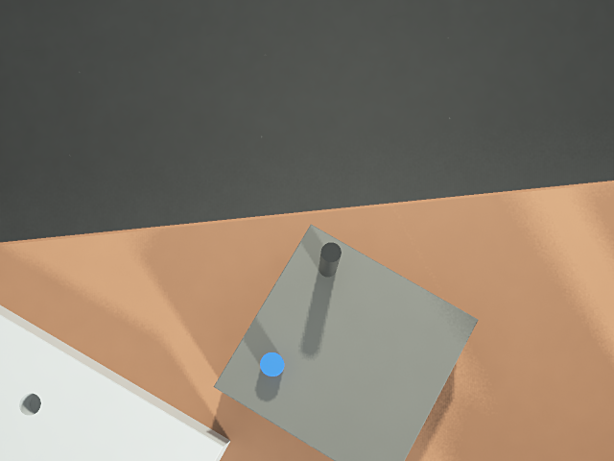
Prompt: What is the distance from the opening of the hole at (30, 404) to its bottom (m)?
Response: 0.013

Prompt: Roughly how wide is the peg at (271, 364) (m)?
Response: 0.011

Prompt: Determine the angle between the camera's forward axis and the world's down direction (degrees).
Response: 13

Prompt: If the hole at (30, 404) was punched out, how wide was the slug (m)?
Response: 0.011

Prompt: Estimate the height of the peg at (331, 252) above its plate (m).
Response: 0.042

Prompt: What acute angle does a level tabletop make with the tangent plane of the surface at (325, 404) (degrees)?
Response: 0

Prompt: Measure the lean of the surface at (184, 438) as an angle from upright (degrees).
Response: 90

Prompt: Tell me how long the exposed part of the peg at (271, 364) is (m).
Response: 0.012

